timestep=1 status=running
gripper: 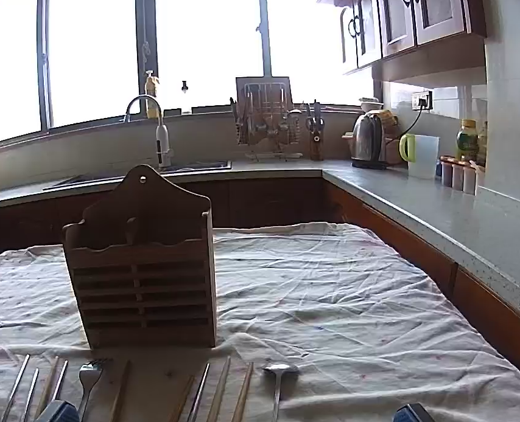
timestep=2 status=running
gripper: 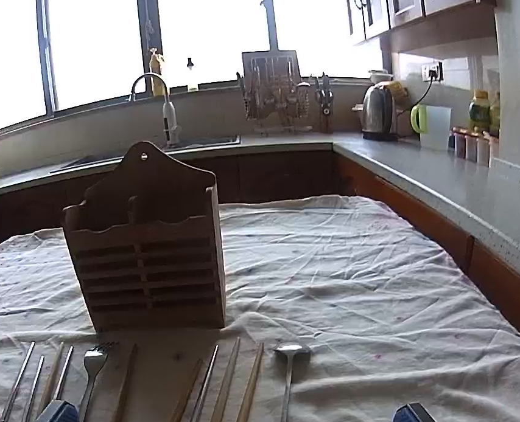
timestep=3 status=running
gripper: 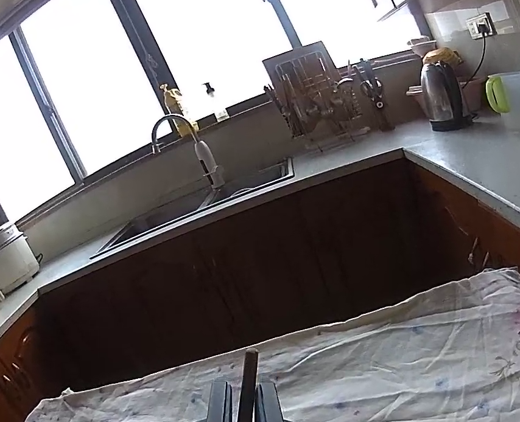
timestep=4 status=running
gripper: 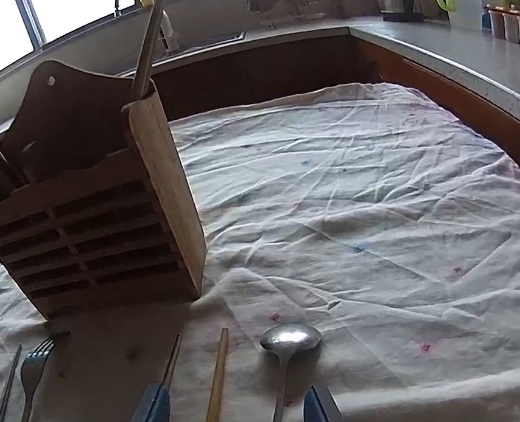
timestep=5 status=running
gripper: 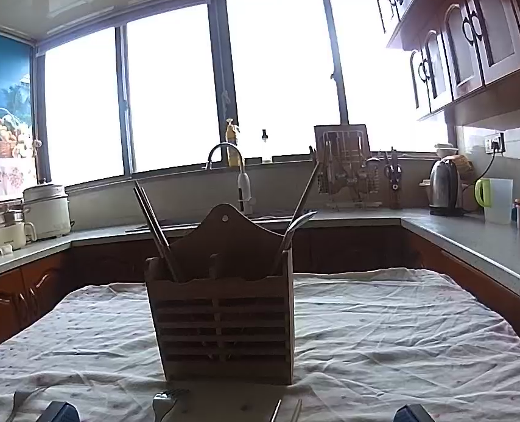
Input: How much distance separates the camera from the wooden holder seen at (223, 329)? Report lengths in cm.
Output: 36.1 cm
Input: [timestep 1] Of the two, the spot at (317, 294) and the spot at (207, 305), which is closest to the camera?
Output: the spot at (207, 305)
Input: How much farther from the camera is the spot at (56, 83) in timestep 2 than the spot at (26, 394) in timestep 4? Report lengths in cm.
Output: 176.5 cm
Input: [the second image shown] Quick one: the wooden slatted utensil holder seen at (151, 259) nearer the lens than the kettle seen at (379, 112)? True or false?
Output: true
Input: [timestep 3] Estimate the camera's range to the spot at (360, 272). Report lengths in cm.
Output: 118.4 cm
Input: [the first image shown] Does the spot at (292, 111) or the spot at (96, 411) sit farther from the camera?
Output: the spot at (292, 111)
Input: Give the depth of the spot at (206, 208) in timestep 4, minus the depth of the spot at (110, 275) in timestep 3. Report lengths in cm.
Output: -88.9 cm
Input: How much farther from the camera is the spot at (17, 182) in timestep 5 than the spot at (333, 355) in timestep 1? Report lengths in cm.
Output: 171.4 cm
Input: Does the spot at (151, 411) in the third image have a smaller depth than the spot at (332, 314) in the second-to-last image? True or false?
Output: false
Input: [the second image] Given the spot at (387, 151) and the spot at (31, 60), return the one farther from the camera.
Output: the spot at (31, 60)
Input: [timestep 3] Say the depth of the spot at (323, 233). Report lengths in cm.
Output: 115.4 cm
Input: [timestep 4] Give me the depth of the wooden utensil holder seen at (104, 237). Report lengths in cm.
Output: 22.7 cm
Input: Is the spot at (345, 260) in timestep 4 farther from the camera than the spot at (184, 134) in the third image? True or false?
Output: false
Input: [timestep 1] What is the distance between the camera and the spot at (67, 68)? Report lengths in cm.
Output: 195.8 cm
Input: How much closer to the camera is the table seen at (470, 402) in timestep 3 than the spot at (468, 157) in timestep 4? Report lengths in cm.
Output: 6.4 cm
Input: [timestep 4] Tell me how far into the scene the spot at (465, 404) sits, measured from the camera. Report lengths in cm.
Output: 14.4 cm
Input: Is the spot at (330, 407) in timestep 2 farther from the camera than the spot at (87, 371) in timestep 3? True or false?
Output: false
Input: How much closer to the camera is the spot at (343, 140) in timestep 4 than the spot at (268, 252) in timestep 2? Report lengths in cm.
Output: 11.3 cm
